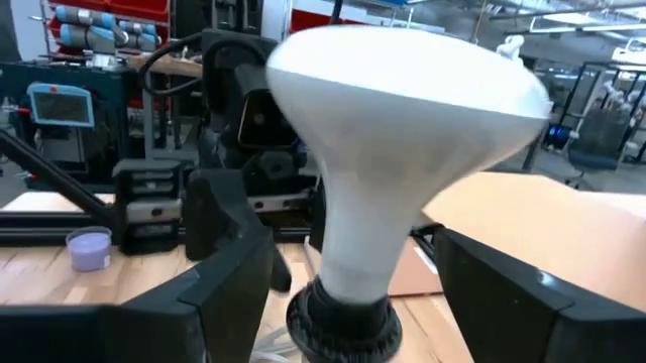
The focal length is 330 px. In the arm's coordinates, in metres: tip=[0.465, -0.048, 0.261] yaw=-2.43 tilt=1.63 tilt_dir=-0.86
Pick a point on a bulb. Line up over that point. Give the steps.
Bulb: at (409, 106)
Where the gripper would land: (357, 237)
Offset right in the image ≈ 0.005 m
Offset up in the image ≈ -0.014 m (as if seen from straight overhead; perspective puts the point's pixel above the landing spot)
Image right, in the arm's axes = (cos(yaw), sin(yaw)) = (cos(-2.43), sin(-2.43)) = (-0.757, -0.653)
Image up, in the arm's axes = (-sin(yaw), cos(yaw)) = (0.653, -0.757)
Move = offset right · image right + offset up · image up = 0.005 · (-0.757, -0.653) + (-0.014) · (0.653, -0.757) = (-0.013, 0.007) m
New position = tip + move = (0.465, -0.048) + (-0.013, 0.007) = (0.452, -0.041) m
Distance to move = √((-0.013)² + 0.007²) = 0.015 m
Lined up already (within 0.02 m)? 0.015 < 0.02, so yes
